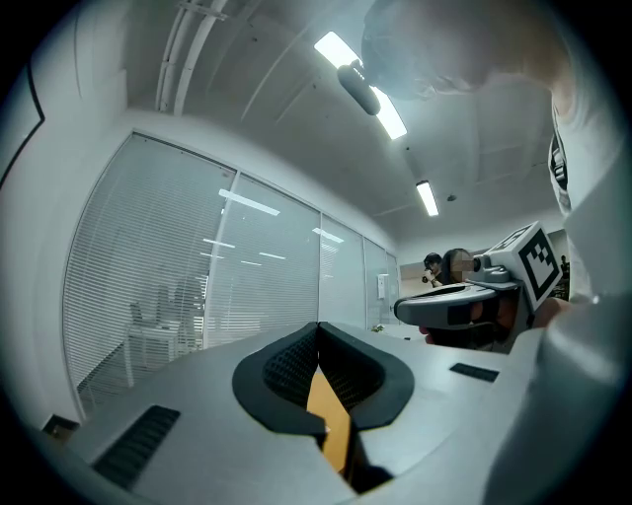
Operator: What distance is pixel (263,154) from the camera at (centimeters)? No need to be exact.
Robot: About 151 centimeters.
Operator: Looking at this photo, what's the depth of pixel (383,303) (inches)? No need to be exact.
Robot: Somewhere near 121 inches.
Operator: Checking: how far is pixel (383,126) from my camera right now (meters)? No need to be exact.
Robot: Looks like 1.31 meters.
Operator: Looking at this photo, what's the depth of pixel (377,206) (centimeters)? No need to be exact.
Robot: Close to 362 centimeters.
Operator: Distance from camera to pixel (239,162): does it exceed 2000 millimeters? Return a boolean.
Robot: False
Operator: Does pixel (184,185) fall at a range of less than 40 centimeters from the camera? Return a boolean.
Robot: False
